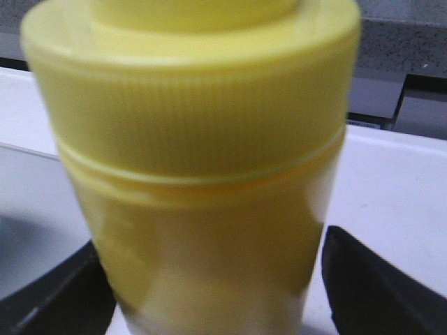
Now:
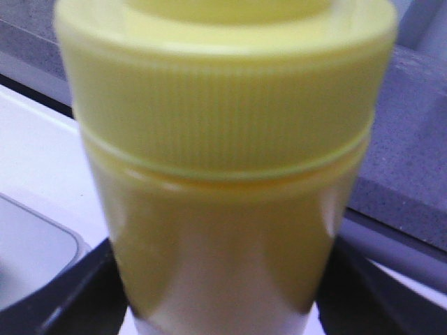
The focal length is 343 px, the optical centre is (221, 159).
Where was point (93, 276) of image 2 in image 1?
on the gripper
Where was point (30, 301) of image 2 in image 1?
on the gripper
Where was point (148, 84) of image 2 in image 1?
moved
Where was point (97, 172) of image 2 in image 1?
moved
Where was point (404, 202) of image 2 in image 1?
out of view
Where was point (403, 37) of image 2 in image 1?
out of view
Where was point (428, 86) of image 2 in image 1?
out of view
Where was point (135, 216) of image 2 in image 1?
moved
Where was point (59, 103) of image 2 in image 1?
hidden
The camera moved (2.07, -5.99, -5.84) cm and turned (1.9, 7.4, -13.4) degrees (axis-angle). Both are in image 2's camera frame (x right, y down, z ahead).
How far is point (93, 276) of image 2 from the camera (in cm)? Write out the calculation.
Same point in image 1: it moves with the camera, so can't triangulate
Depth ≈ 7.7 cm
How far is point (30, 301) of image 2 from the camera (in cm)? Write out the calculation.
Same point in image 1: it moves with the camera, so can't triangulate
Depth ≈ 6.6 cm
